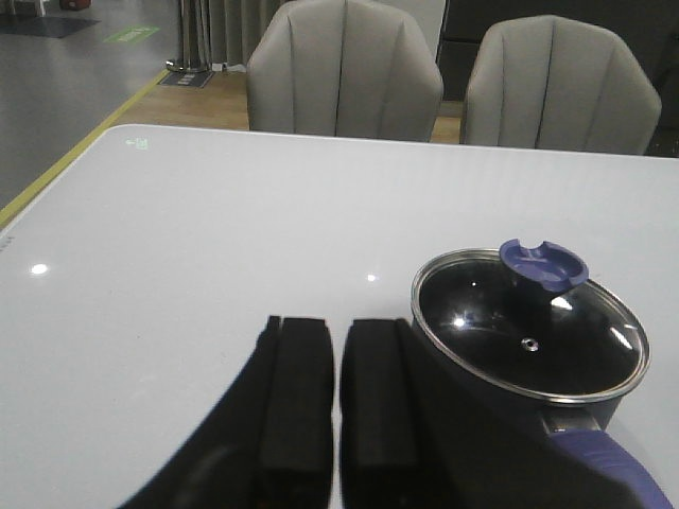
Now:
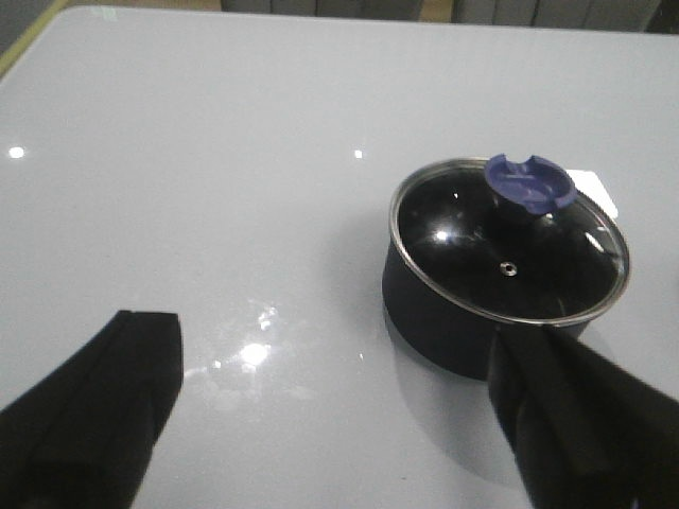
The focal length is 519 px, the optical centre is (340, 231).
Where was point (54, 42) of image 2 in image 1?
[102, 155]
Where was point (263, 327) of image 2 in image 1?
hidden
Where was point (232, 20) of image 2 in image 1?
[262, 140]
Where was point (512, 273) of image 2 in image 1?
[534, 348]
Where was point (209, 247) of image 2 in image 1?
[235, 332]
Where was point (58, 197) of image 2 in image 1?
[95, 284]
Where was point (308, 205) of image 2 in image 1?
[330, 295]
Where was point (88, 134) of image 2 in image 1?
[127, 230]
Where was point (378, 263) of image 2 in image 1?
hidden
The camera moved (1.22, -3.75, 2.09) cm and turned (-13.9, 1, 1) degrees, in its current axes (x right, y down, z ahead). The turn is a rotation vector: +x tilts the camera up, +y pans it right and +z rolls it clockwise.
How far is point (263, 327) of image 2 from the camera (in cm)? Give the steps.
Match in image 1: hidden, so can't triangulate
Estimated depth ≈ 41.0 cm
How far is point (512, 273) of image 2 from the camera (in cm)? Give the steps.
Match in image 1: (534, 348)
Lens distortion: small
Corrected for the turn = (534, 348) rotated by (13.9, -1, -1) degrees = (520, 217)
Parallax in y = 217 - 273 = -56 px
Pixels from centre = 217 - 231 = -14 px
Depth = (focal length · move down - pixels from centre · move ahead) / parallax = (519 · (-3.75) - (-14) · 2.09) / (-56) = (-1946.25 - (-29.26)) / (-56) = -1916.99 / (-56) = 34.2 cm
